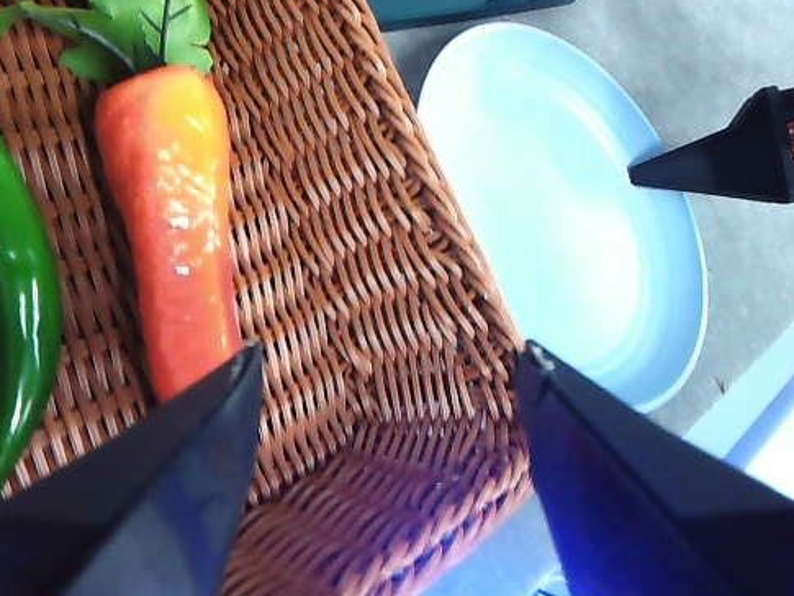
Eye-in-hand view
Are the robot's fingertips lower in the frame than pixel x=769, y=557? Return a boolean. false
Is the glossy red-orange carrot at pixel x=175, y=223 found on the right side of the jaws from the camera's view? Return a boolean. false
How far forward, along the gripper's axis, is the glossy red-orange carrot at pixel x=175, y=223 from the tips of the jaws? 9.2 cm
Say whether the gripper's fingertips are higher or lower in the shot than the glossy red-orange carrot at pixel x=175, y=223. lower
